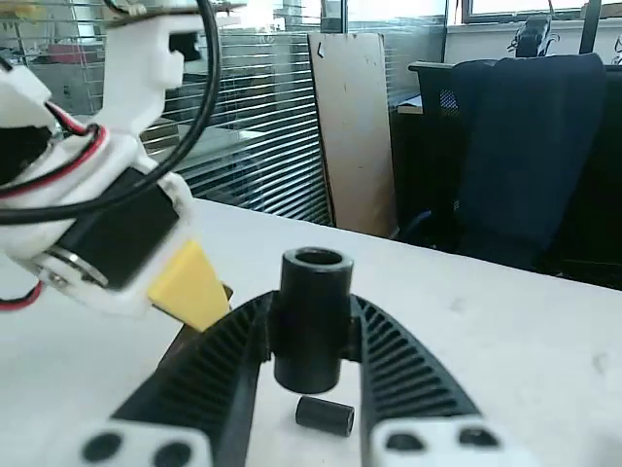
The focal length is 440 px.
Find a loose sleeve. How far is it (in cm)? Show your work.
Pixel: (323, 415)
Edge pixels: (297, 409), (353, 423)
Span in pixels = √((353 - 297)² + (423 - 409)²) = 58 px
Actual span ≈ 3.5 cm
Depth = focal length · actual span / span in pixels = 440 · 3.5 / 58 = 26.6 cm
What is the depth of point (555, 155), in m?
0.493
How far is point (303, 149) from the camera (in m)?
1.563
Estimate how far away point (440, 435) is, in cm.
7.5
